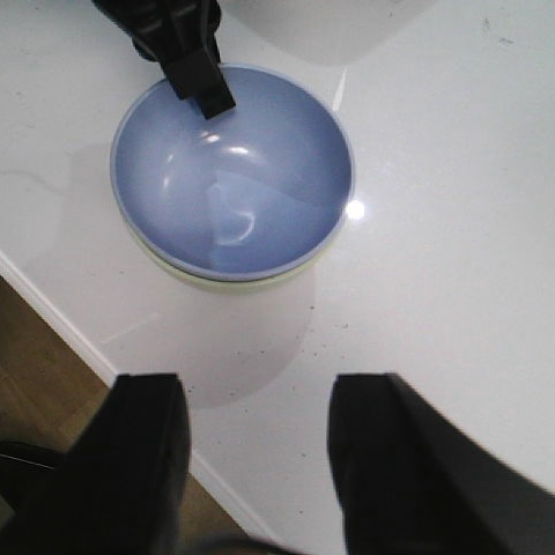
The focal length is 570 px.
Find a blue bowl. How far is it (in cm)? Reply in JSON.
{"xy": [237, 195], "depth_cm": 37.1}
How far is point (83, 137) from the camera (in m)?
0.41
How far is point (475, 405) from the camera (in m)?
0.33
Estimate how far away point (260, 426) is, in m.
0.33
